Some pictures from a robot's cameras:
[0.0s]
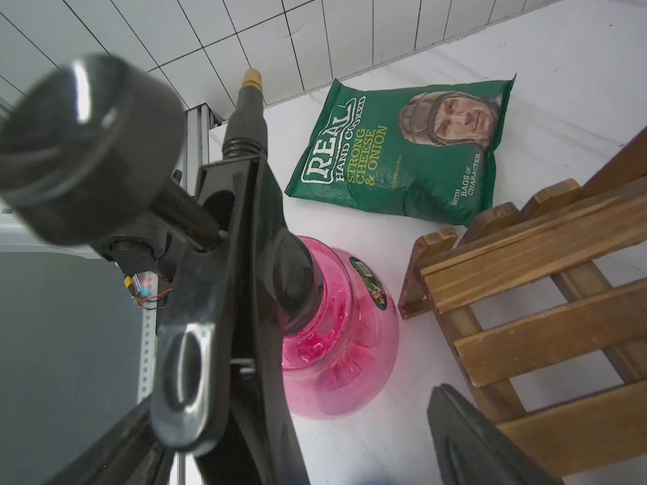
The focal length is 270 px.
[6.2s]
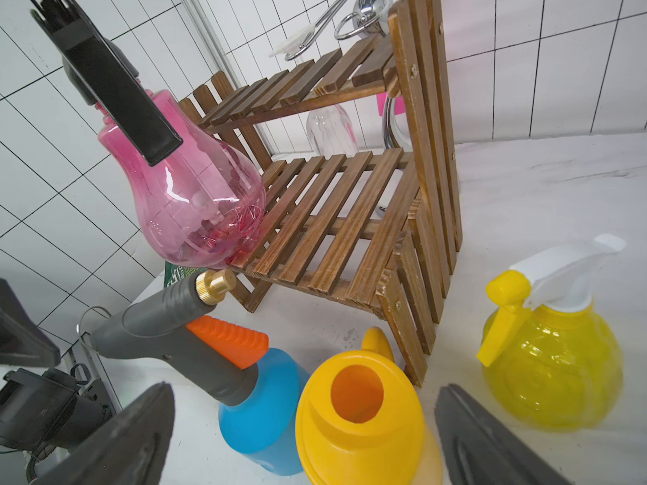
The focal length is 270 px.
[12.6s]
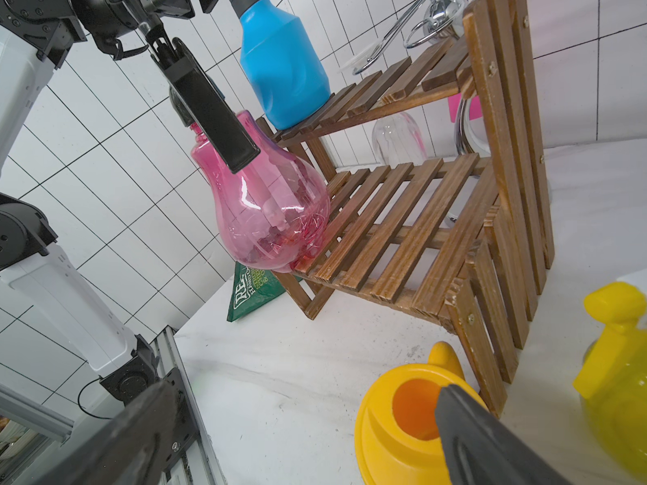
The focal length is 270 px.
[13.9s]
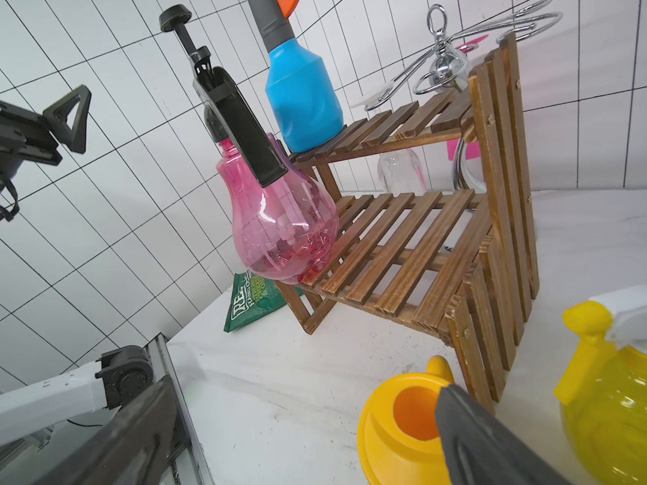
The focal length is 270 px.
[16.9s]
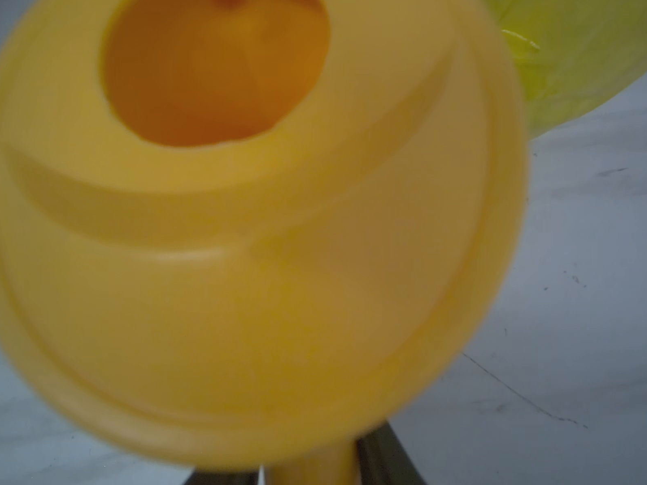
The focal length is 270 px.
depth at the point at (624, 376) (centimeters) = 14.9
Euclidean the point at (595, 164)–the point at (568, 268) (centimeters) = 6.2
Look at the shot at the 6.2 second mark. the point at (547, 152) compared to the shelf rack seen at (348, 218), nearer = shelf rack seen at (348, 218)
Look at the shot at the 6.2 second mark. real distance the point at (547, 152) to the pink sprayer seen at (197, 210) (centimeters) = 53.4
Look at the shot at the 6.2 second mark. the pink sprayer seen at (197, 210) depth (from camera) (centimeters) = 26.3
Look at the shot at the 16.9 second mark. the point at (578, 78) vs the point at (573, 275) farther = point at (573, 275)
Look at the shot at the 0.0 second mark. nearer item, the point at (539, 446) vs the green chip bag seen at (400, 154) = point at (539, 446)
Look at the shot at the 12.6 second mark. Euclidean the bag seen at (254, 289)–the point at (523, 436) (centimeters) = 48.8
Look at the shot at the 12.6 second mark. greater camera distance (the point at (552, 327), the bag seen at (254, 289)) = bag seen at (254, 289)
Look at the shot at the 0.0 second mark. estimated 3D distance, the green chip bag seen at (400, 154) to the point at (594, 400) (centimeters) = 26.2
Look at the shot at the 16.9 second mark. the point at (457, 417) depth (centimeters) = 14.6
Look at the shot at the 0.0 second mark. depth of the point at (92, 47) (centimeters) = 39.8
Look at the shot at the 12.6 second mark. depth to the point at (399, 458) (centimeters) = 17.9
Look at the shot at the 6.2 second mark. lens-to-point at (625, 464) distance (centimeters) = 22.3
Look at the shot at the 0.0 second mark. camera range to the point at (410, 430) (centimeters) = 27.6
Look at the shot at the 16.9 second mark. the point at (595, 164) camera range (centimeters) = 17.0
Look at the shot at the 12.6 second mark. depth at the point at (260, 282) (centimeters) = 60.1
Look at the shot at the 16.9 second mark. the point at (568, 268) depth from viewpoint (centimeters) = 15.9
